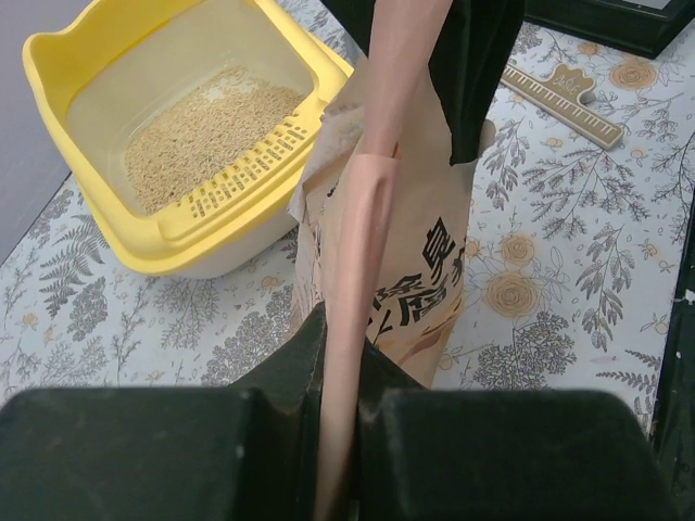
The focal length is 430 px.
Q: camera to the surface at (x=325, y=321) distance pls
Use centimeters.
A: 12.4cm
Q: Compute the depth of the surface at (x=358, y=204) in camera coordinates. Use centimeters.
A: 8.3cm
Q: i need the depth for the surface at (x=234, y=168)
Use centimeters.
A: 38.2cm
